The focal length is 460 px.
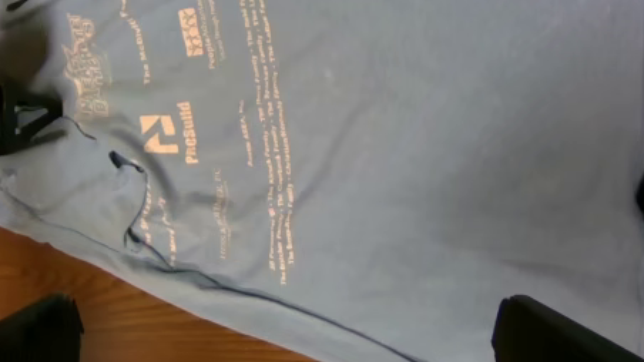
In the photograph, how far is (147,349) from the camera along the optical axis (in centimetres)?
49.3

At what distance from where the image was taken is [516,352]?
9.2 centimetres

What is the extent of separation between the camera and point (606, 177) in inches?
11.21

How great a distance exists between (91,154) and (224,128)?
0.563 feet

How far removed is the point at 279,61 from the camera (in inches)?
13.79

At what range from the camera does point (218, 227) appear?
41.3 cm

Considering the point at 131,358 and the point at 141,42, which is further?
the point at 131,358

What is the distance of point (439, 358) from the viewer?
0.358 metres

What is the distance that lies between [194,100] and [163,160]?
0.230 feet

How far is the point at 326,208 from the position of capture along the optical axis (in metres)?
0.365

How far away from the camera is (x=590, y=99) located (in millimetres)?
277

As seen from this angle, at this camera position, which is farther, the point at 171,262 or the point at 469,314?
the point at 171,262

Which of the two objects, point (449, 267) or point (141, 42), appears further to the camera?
point (141, 42)

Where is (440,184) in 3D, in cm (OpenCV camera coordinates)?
(8.1, 0.2, 32.5)

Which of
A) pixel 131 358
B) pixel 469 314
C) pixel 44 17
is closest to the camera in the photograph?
pixel 469 314

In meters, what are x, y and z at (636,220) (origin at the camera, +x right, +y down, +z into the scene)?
(0.183, 0.022, 0.285)

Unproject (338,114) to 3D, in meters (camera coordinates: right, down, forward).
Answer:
(0.011, -0.049, 0.342)

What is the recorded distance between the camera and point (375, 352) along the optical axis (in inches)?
14.87

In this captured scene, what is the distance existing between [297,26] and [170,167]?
7.09 inches

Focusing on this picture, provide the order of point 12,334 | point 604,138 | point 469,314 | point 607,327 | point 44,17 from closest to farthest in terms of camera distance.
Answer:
point 12,334, point 604,138, point 607,327, point 469,314, point 44,17

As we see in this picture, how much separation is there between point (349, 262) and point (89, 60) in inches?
12.39

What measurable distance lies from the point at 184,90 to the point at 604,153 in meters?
0.312

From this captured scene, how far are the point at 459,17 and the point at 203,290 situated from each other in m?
0.321
